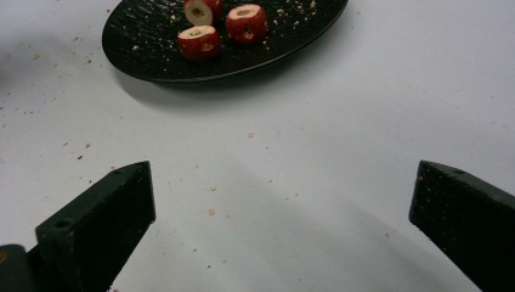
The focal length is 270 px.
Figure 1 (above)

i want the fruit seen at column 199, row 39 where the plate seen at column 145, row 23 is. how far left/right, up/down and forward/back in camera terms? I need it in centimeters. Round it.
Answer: 6 cm left, 4 cm up, 6 cm forward.
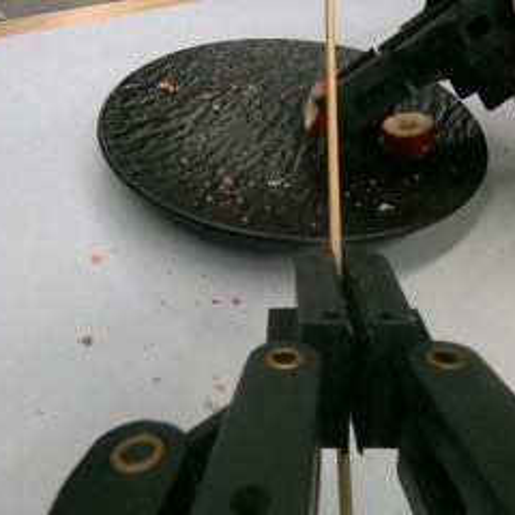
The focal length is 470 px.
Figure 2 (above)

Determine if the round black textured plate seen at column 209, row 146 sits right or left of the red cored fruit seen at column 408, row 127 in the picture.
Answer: Left.
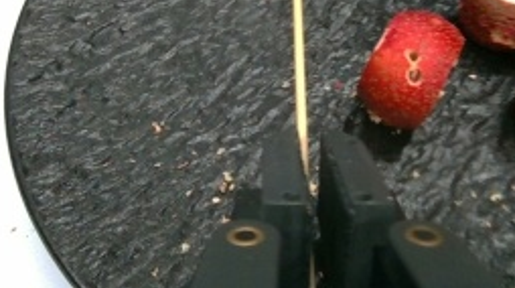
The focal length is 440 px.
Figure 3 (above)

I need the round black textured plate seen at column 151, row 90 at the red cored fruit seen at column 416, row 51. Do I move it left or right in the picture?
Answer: Right.
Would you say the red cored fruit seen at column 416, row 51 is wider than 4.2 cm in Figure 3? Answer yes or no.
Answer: No.
